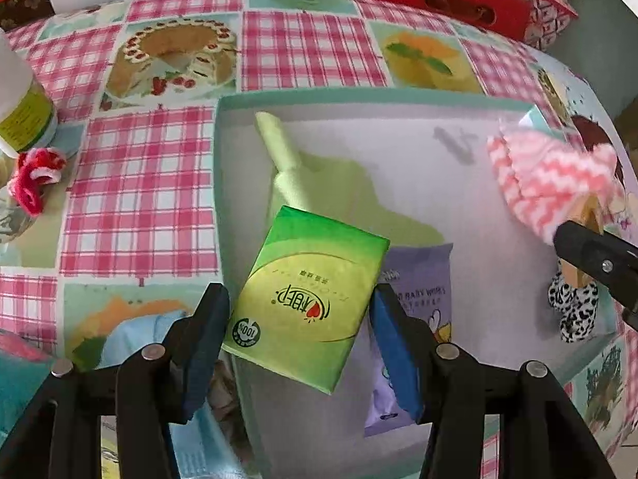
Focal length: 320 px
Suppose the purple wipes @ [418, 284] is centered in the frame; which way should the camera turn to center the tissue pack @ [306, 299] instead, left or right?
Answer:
Left.
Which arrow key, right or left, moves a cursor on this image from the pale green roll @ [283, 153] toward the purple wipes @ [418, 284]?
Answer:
Right.
